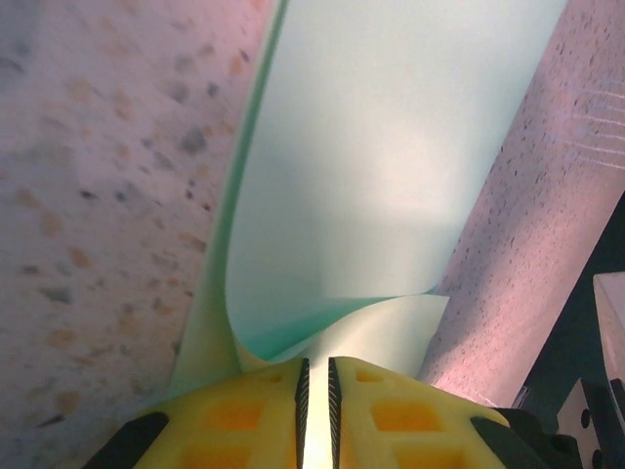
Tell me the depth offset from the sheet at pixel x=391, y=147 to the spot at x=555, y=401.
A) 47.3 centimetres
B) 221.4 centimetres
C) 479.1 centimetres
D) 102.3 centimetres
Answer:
A)
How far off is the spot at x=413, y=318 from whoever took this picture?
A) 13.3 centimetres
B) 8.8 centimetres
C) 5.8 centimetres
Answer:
A)
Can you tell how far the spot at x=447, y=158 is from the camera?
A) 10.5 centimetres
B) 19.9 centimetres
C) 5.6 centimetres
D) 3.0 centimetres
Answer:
A)
